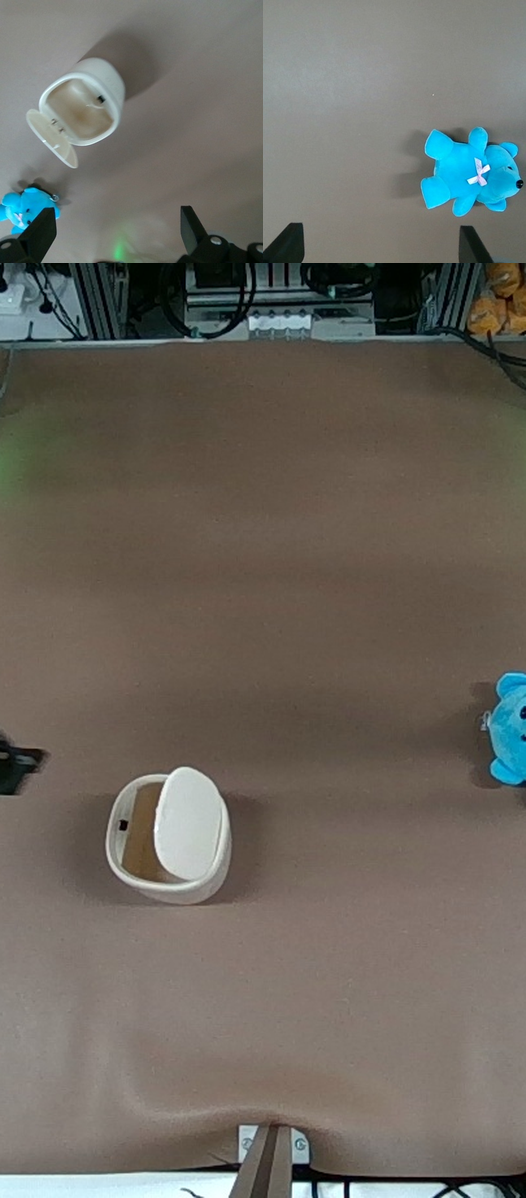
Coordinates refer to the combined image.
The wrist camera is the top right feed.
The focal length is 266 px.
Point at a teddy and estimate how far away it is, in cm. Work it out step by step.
Location: (468, 175)
Edges: (434, 173), (517, 169)
Apparent span = √((517 − 434)² + (173 − 169)²) = 83 px
True span ≈ 16.6 cm
Depth = focal length × true span / apparent span = 266 × 16.6 / 83 = 53.2 cm
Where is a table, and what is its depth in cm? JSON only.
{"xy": [314, 75], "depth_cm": 53.3}
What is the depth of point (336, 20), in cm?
51.4
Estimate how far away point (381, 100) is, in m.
0.54
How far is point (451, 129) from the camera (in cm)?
55.4
